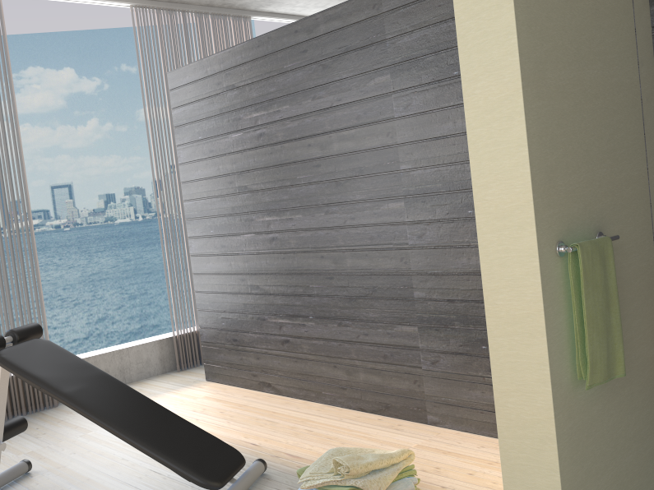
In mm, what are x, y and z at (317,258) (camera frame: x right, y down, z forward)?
(-56, 76, 4069)

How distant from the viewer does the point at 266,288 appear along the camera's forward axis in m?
4.45

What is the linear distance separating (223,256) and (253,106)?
1.02 m

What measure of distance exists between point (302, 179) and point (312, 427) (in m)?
1.35

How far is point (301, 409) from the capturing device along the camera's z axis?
4.13 metres

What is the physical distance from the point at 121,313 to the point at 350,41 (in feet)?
103

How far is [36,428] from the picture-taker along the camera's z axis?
435 centimetres

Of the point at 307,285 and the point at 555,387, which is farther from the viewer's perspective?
the point at 307,285

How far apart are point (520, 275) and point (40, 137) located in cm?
3314

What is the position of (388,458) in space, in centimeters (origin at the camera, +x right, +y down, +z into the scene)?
(23, 79, 272)

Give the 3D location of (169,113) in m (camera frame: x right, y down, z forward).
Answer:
(-1.19, -1.00, 5.49)

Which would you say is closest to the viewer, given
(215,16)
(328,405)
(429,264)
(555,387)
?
(555,387)

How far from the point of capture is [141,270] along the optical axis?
109 ft

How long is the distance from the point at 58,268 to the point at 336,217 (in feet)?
102

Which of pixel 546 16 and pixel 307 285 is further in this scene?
pixel 307 285

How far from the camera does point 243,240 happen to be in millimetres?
4548

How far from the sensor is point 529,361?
2.13 meters

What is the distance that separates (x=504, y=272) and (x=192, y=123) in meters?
3.13

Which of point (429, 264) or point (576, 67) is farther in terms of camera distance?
point (429, 264)

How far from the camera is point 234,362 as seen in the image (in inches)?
189

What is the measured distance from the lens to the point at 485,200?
216 cm

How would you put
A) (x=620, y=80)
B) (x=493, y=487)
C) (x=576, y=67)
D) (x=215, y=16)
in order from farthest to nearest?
1. (x=215, y=16)
2. (x=493, y=487)
3. (x=620, y=80)
4. (x=576, y=67)

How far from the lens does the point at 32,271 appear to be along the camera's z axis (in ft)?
15.6
